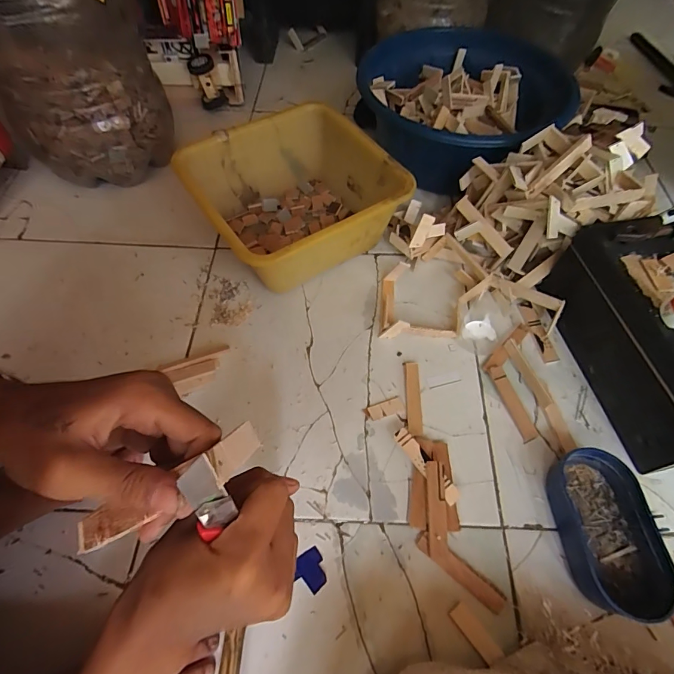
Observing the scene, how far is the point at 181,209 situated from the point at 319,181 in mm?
242

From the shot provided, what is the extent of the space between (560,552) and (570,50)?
3.026ft

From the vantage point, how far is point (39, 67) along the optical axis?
1.738 ft

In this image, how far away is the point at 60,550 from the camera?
430 millimetres

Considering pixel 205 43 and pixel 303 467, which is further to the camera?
pixel 205 43

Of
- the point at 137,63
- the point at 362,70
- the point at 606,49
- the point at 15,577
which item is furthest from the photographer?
the point at 606,49

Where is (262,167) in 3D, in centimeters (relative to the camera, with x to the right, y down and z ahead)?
(-12.2, -27.6, 65.4)

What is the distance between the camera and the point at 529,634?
38.0 centimetres

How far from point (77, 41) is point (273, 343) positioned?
0.49 metres

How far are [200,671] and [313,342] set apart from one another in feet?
1.22

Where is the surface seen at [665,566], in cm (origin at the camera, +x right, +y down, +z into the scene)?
(32.1, 22.4, 38.3)

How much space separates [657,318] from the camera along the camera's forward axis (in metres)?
0.42

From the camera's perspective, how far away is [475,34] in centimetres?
73.6

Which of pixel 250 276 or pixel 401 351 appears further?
pixel 250 276

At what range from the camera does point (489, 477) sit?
46.7 cm

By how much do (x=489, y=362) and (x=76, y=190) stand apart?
0.75 m

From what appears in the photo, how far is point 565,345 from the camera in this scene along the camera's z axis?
552 mm

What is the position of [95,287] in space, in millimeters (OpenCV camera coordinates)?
(-370, -75, 616)

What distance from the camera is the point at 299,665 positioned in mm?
379

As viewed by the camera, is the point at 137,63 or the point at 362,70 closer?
the point at 137,63

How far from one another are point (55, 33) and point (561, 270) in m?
0.75

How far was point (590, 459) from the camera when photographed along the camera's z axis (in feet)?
1.46

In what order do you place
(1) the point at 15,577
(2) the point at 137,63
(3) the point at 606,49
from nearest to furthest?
(1) the point at 15,577, (2) the point at 137,63, (3) the point at 606,49
